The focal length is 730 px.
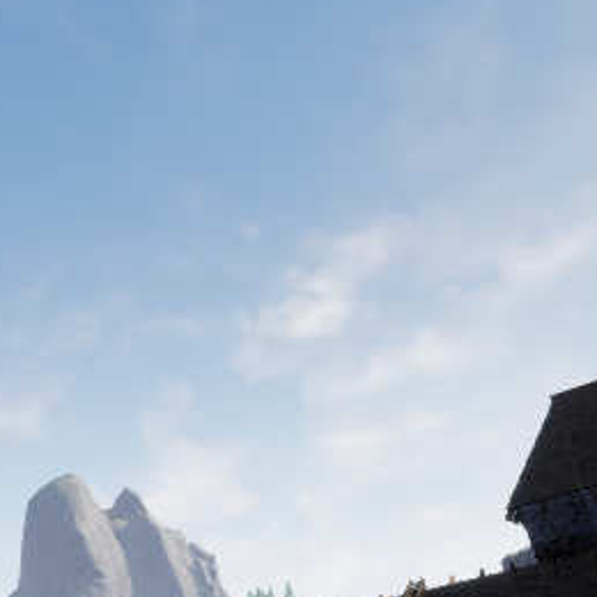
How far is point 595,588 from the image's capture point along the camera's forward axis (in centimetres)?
3252

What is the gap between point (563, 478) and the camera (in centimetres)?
3675

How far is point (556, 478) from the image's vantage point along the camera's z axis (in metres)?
36.9

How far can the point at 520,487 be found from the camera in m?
37.6

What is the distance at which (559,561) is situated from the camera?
34378 mm

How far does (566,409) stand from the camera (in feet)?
131

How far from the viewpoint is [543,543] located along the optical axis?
36344mm

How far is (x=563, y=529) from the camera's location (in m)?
36.1
